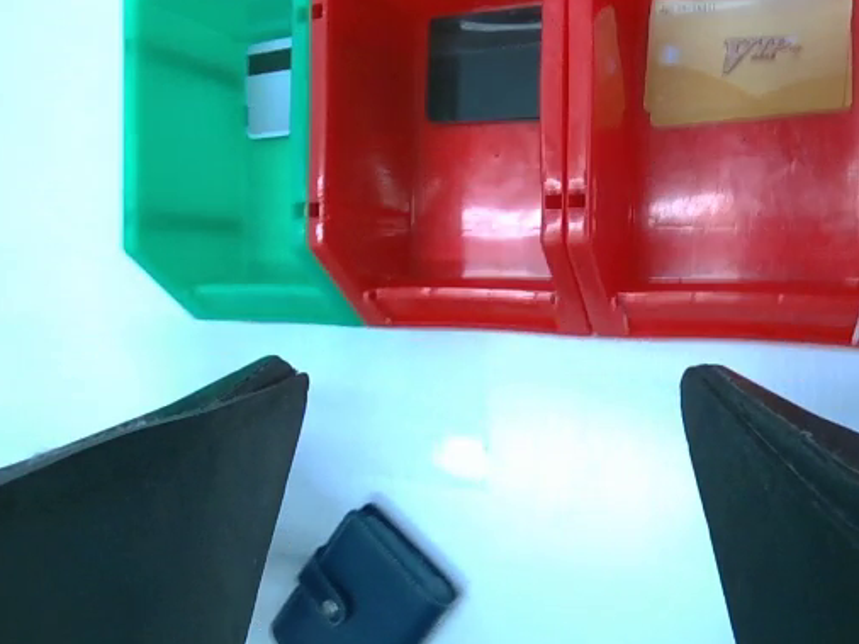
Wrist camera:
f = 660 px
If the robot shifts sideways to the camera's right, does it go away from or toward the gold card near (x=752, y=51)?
toward
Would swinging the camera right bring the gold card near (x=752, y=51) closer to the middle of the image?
yes
